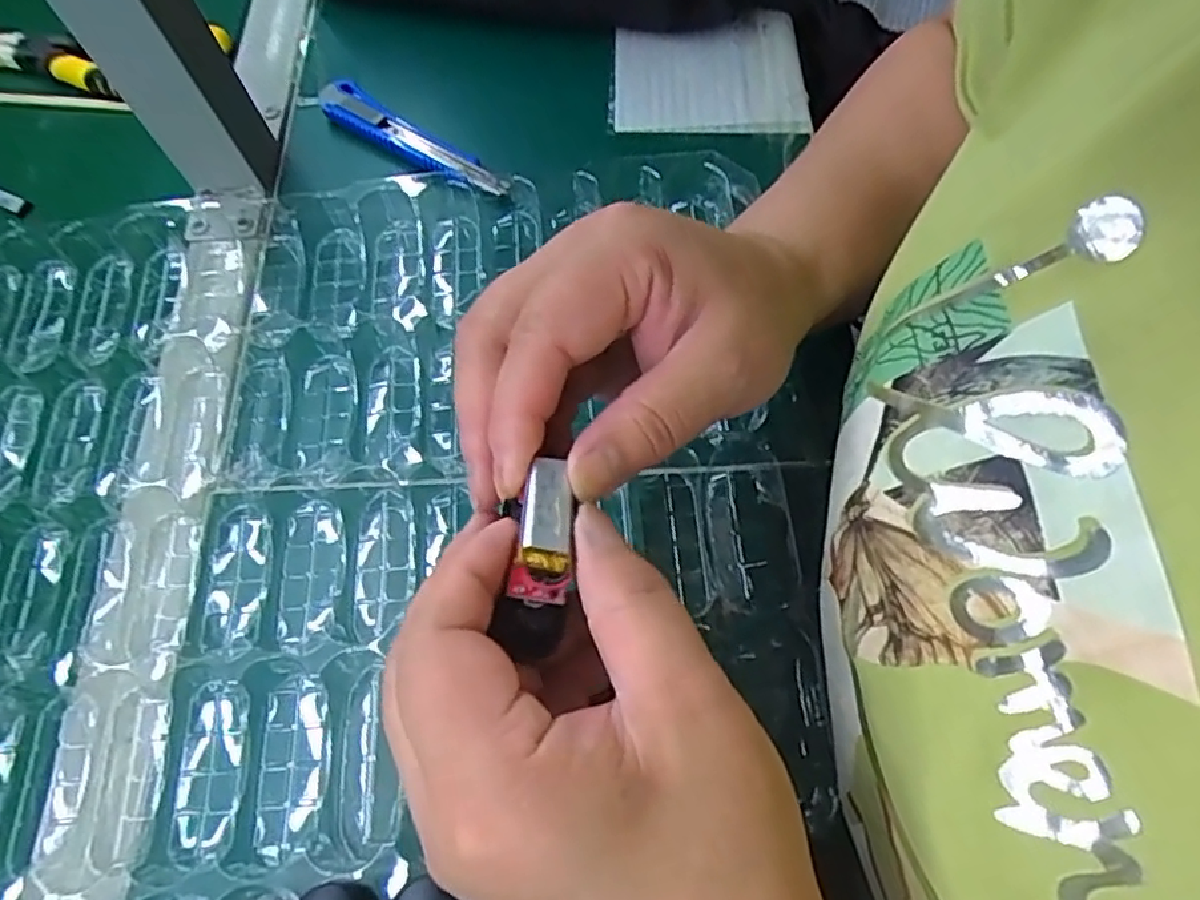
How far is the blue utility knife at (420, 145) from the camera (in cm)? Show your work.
Opposite edges: (325, 86), (502, 197)
Actual span across the line of sight ≈ 12.0 cm
Span in the image = √((502 - 325)² + (197 - 86)²) = 209 px
Focal length ≈ 750 px
Distance from the camera = focal length × actual span / span in the image = 750 × 12.0 / 209 = 43.1 cm
